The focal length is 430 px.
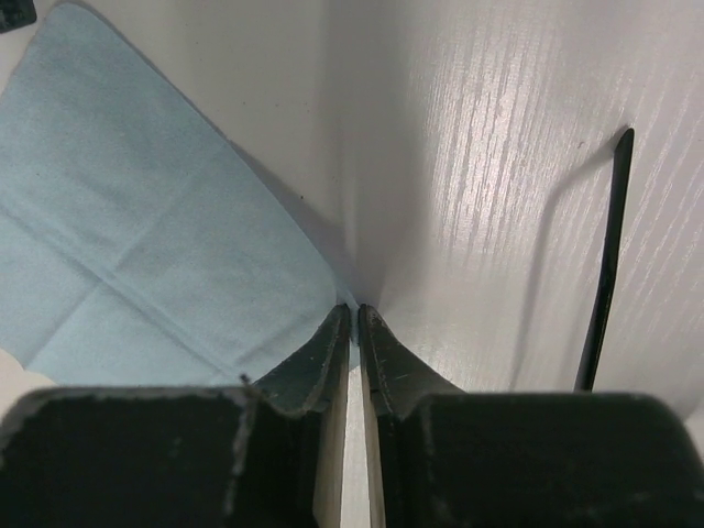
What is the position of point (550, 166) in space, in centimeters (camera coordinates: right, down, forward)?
(5.6, -2.8, 12.0)

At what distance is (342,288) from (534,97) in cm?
8.2

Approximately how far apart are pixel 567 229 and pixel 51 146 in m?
0.162

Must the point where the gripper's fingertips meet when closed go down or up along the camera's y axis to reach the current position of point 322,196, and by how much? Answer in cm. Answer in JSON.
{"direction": "up", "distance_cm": 3.8}

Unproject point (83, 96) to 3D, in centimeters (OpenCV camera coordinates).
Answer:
(-8.0, -4.9, 12.4)

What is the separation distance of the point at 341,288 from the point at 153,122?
78 mm

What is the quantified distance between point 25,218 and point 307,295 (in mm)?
100

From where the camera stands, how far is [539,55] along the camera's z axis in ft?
0.354

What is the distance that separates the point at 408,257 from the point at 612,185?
0.207 ft

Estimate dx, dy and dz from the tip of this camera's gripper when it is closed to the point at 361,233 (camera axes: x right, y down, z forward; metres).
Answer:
(0.004, -0.027, -0.013)

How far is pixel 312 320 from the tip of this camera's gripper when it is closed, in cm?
1.5

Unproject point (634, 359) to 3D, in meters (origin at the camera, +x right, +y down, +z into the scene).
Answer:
(0.099, 0.034, 0.148)

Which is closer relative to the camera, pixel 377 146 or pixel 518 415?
pixel 518 415

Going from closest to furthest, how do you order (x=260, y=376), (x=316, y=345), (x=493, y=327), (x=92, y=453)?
(x=92, y=453) < (x=316, y=345) < (x=493, y=327) < (x=260, y=376)

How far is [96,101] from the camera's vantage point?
12.4cm

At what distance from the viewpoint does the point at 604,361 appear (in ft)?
0.490

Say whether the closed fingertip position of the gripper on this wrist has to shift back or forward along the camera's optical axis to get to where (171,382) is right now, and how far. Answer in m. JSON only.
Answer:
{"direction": "forward", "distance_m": 0.025}

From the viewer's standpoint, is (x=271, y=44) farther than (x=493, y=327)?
No

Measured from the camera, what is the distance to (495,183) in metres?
0.124

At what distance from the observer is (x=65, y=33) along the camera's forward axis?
0.117m

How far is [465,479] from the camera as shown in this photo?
0.028 metres

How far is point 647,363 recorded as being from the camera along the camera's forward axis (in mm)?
148

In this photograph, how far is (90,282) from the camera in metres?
0.155

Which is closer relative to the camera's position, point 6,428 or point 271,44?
point 6,428

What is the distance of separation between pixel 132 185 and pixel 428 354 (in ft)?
0.382

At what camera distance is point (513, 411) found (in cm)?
3.0

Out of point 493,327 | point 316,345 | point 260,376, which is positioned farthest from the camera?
point 260,376
